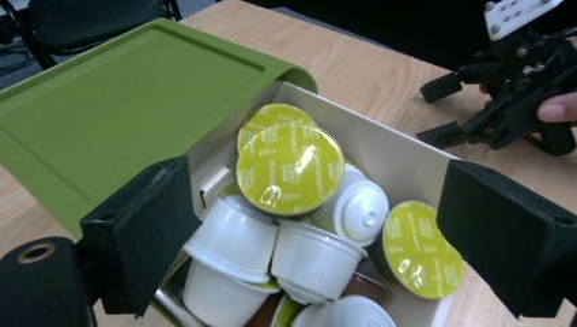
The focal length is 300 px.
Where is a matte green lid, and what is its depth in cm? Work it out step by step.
Pixel: (114, 112)
Endpoints: (17, 178), (235, 44)
Size in pixels = sqrt((235 - 17)**2 + (178 - 44)**2) = 256 px
Actual size ~ 13.8 cm
Depth = focal length * actual size / size in pixels = 300 * 13.8 / 256 = 16.2 cm
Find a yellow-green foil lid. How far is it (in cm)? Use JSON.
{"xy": [423, 259], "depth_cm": 16.0}
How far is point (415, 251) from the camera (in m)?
0.161
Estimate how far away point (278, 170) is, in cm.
14.2
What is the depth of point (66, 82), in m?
0.178
